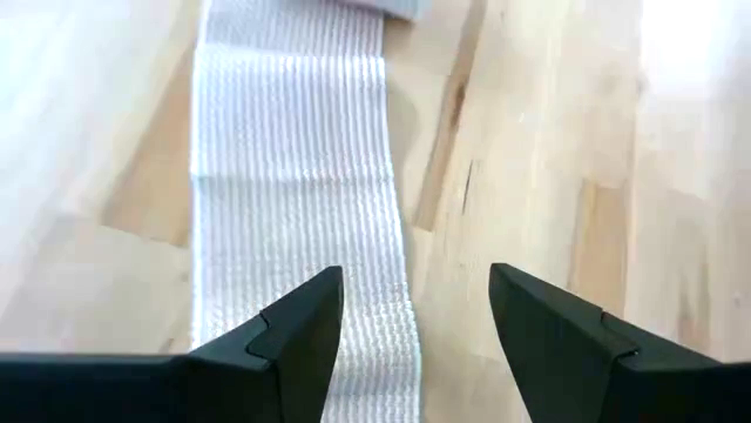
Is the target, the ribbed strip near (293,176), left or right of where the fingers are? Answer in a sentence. Compared with the jaws, the ribbed strip near (293,176) is off to the left.
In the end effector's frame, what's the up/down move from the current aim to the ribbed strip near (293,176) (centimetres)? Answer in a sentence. The up/down offset of the ribbed strip near (293,176) from the tool axis, in the tool frame, is 1.9 cm up.
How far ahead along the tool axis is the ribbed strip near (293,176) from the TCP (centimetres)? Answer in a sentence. Counting only the direction the gripper points, the ribbed strip near (293,176) is ahead of the jaw tips by 4.6 cm.
